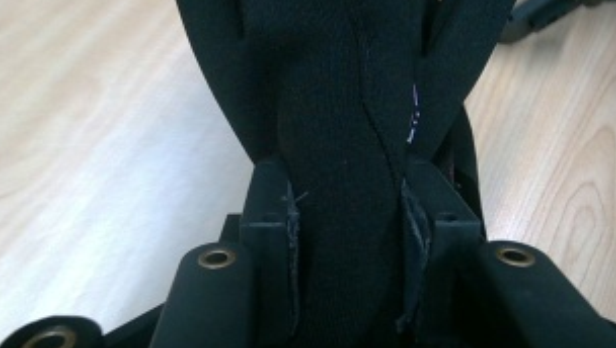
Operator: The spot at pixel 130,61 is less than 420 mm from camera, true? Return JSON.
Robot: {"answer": true}
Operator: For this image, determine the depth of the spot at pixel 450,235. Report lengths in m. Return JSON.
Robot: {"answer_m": 0.08}
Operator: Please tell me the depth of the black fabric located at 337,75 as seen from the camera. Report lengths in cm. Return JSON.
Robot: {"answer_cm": 10}
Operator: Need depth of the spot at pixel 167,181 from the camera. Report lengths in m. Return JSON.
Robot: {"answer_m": 0.20}
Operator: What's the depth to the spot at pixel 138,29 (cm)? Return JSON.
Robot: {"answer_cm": 23}
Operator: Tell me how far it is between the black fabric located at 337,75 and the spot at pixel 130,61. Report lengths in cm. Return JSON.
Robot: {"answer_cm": 17}
